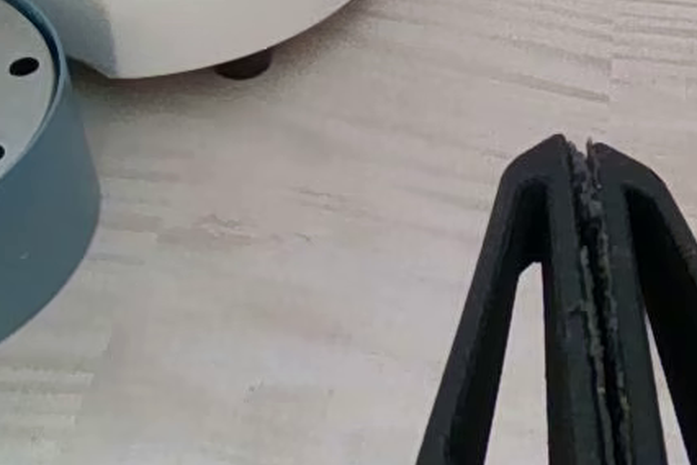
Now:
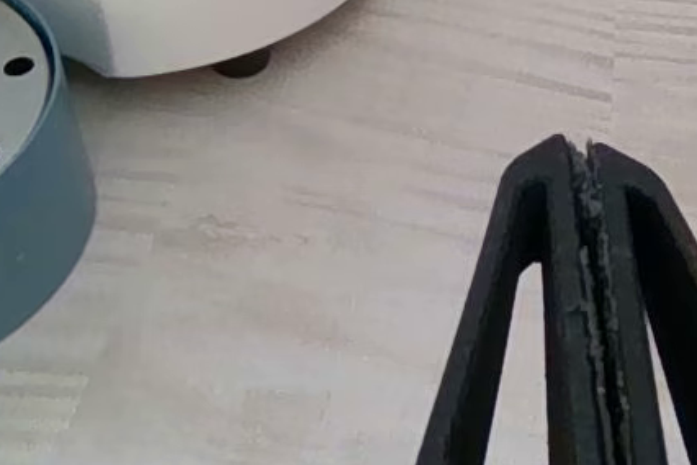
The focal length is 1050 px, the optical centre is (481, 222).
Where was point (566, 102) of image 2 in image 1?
[565, 103]
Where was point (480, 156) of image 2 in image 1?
[480, 156]
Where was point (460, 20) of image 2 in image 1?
[460, 22]
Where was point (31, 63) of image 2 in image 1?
[36, 63]
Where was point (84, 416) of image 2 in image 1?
[88, 412]
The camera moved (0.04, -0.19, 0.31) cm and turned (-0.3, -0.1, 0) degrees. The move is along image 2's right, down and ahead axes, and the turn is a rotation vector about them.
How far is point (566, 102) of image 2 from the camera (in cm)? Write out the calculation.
Same point in image 1: (565, 103)
Lens distortion: small
With the camera's turn undone = (565, 103) rotated by (0.3, 0.1, 0) degrees = (567, 97)
Parallax in y = 97 - 102 = -5 px, too small to triangulate
Depth by eye ≈ 34.2 cm
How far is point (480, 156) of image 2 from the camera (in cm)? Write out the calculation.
Same point in image 1: (480, 156)
Lens distortion: small
With the camera's turn undone = (480, 156) rotated by (0.3, 0.1, 0) degrees = (482, 150)
Parallax in y = 150 - 156 = -6 px, too small to triangulate
Depth by eye ≈ 32.3 cm
